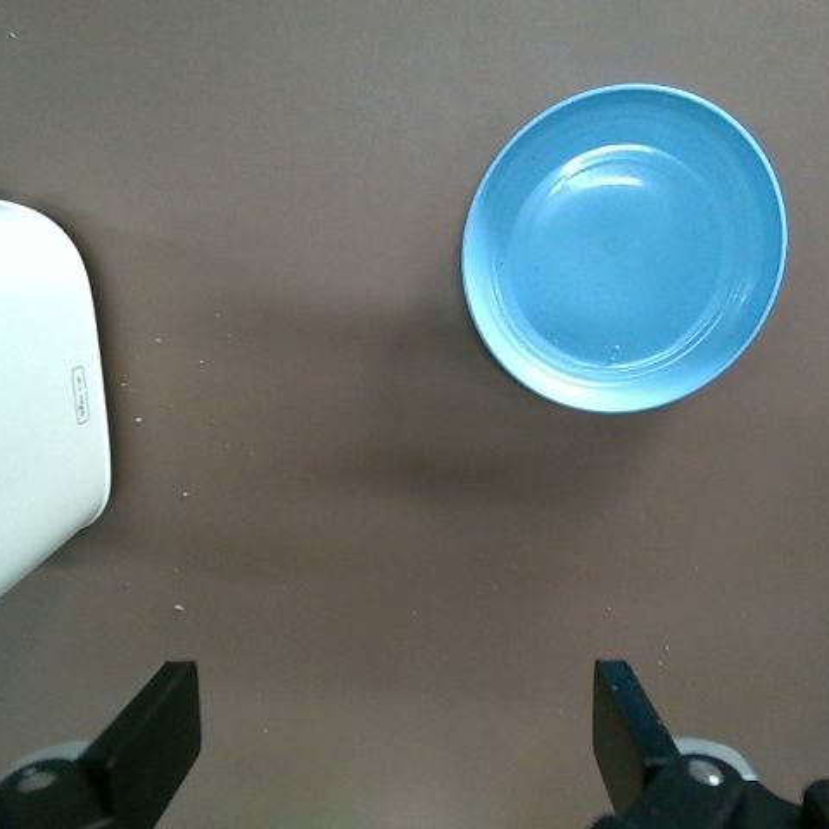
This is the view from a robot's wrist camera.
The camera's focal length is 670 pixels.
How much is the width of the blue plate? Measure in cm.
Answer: 19.7
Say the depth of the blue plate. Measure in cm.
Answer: 43.0
